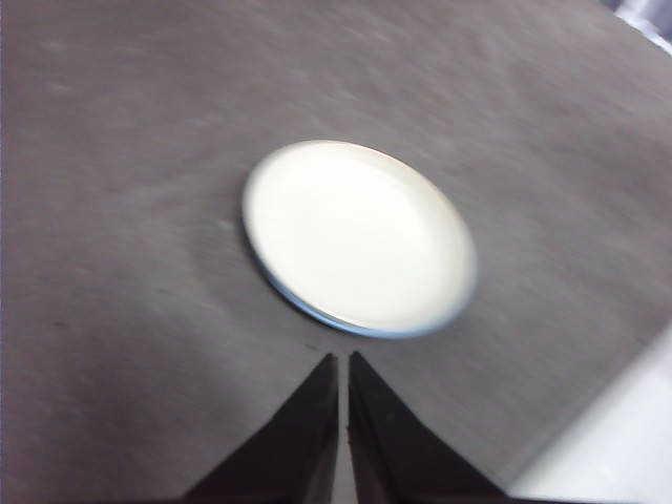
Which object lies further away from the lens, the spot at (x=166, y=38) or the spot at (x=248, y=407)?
spot at (x=166, y=38)
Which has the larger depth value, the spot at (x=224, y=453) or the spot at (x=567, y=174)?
spot at (x=567, y=174)
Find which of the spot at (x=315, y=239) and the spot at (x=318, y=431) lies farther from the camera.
spot at (x=315, y=239)
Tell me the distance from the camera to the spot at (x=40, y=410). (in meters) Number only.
0.308
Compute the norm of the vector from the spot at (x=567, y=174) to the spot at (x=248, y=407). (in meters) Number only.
0.469
